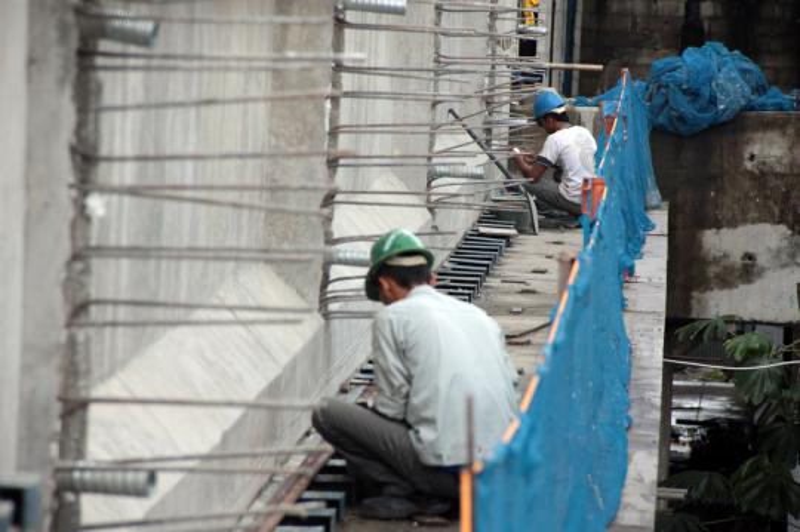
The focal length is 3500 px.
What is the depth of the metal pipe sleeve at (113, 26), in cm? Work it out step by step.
Endpoints: (77, 19), (158, 32)
True size ≈ 24.6 cm
Size in pixels = √((158 - 77)² + (32 - 19)²) = 82 px
Distance = focal length × true size / size in pixels = 3500 × 24.6 / 82 = 1050.0 cm
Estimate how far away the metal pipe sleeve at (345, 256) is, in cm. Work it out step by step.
Endpoints: (325, 256), (369, 259)
True size ≈ 21.5 cm
Size in pixels = √((369 - 325)² + (259 - 256)²) = 44 px
Distance = focal length × true size / size in pixels = 3500 × 21.5 / 44 = 1710.2 cm
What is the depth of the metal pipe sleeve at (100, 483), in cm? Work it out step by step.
Endpoints: (55, 481), (155, 483)
True size ≈ 30.3 cm
Size in pixels = √((155 - 55)² + (483 - 481)²) = 100 px
Distance = focal length × true size / size in pixels = 3500 × 30.3 / 100 = 1060.5 cm
